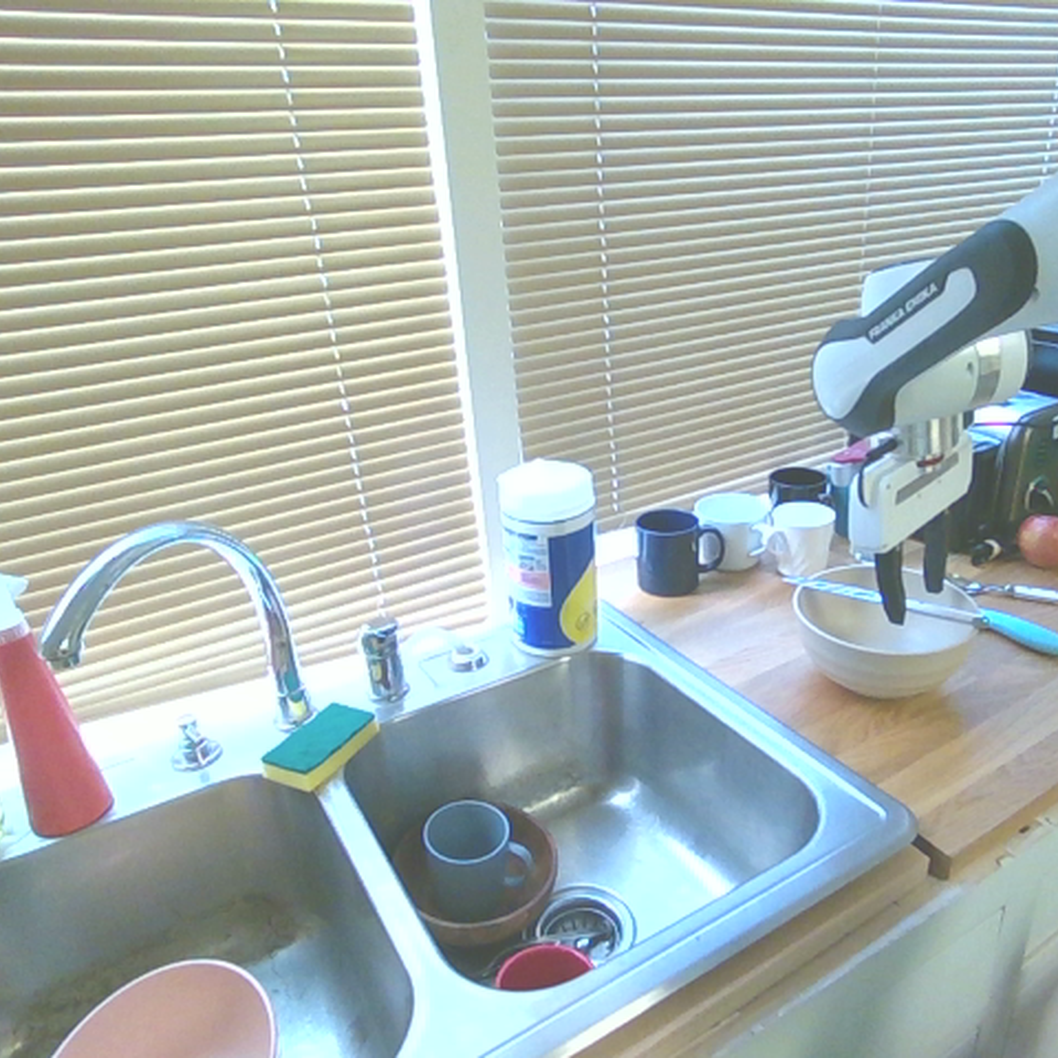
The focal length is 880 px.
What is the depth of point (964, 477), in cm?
91.9
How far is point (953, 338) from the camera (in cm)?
59.5
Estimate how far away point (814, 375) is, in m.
0.741
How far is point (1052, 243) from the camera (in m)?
0.527
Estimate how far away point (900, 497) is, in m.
0.832
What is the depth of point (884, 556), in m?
0.857
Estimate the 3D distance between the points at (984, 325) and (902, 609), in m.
0.376
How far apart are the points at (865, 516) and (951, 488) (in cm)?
14.9
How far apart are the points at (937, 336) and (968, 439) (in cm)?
33.7
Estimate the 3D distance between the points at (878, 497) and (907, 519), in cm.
6.1
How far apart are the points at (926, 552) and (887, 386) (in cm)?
32.6
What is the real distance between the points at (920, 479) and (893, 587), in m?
0.109
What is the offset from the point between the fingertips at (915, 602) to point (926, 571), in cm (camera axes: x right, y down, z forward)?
2.1, -3.1, 2.3
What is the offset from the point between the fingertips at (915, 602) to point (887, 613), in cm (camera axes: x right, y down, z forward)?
-4.0, 0.9, -2.8
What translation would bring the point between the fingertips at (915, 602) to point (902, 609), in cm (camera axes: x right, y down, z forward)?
-3.0, 0.3, -4.4
